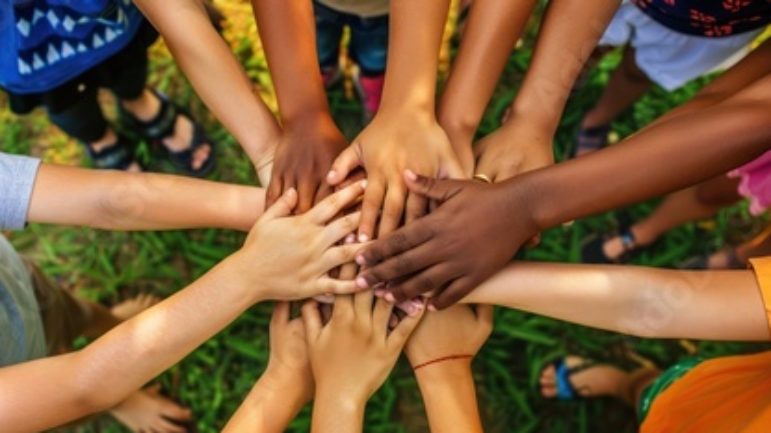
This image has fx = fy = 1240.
Q1. longest dimension the black sandal at pixel (168, 131)
A1. 0.19 meters

Q2. Judging by the image, how wide do you think the black sandal at pixel (168, 131) is?
A2. 0.08 meters

Q3. Please report the distance between the lens and the black sandal at pixel (168, 131).
A3. 2.09 meters

